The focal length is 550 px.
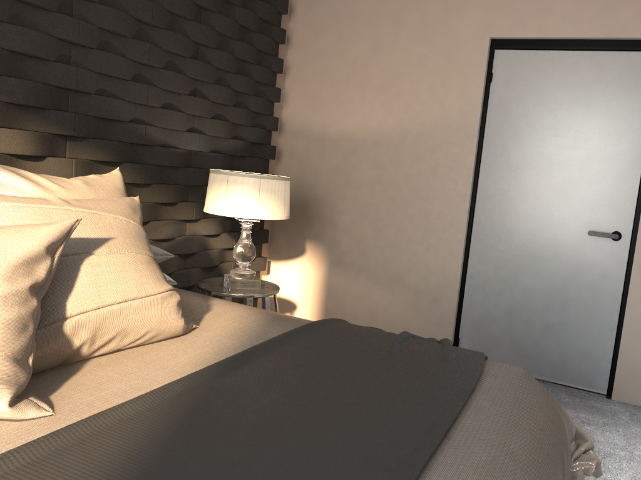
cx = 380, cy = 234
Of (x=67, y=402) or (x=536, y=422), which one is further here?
(x=536, y=422)

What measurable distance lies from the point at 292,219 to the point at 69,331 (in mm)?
2755

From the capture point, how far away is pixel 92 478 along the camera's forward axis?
89cm

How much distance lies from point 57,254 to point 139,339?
1.18 ft

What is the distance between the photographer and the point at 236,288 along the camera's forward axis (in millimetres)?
2989

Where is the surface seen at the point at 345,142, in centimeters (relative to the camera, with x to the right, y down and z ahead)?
(-25, -65, 385)

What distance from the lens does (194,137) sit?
10.2 feet

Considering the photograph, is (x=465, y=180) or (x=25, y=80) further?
(x=465, y=180)

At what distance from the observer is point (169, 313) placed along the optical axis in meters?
1.58

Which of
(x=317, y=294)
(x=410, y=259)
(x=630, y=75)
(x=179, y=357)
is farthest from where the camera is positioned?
(x=317, y=294)

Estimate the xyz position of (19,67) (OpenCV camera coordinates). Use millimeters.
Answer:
(-1436, -663, 2185)

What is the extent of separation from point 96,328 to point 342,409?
2.16 feet

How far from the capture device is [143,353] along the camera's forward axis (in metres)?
1.51

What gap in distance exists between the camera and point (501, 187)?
350 centimetres

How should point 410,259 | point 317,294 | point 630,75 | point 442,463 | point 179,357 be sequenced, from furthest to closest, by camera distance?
point 317,294
point 410,259
point 630,75
point 179,357
point 442,463

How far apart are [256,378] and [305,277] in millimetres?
2676

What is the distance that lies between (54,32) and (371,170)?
2.02 meters

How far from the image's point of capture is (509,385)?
170 cm

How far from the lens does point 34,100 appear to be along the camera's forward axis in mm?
2222

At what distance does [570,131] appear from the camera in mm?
3318

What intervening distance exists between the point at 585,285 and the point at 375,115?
5.75 feet

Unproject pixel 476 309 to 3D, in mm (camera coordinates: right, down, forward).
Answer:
(622, 493, 3609)
